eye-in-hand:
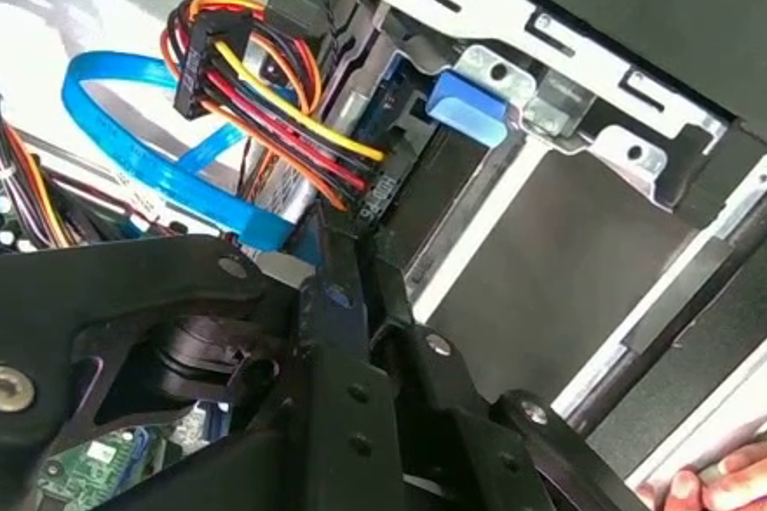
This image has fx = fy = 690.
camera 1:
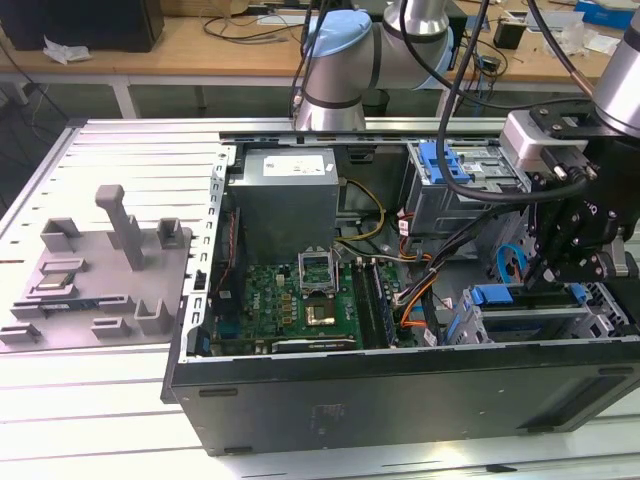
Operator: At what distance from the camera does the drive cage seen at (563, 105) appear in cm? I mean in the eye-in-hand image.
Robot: 15.0 cm
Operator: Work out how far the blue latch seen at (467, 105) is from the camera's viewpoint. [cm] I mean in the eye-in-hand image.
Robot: 14.1 cm
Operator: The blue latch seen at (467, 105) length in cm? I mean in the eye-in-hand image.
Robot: 1.7 cm
